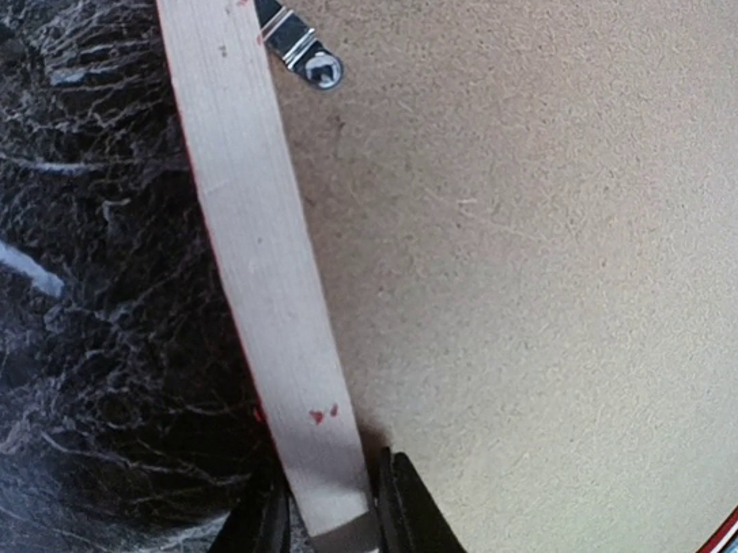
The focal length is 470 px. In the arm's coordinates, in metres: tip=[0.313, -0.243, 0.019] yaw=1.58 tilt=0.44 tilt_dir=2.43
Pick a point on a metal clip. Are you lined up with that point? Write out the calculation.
Metal clip: pixel (287, 36)
Going straight down, the gripper lands at: (333, 475)
Offset right in the image ≈ -0.006 m
Offset up in the image ≈ 0.091 m
Image right, in the arm's axes = (cos(yaw), sin(yaw)) = (cos(1.58), sin(1.58)) = (-0.009, 1.000)
Image up, in the arm's axes = (-sin(yaw), cos(yaw)) = (-1.000, -0.009)
Move = offset right × image right + offset up × image up = -0.006 × (-0.009, 1.000) + 0.091 × (-1.000, -0.009) = (-0.091, -0.007) m
New position = tip + move = (0.313, -0.243) + (-0.091, -0.007) = (0.222, -0.250) m
Length of the move = √((-0.091)² + (-0.007)²) = 0.091 m
Lined up (within 0.02 m)? 0.091 ≥ 0.02, so no
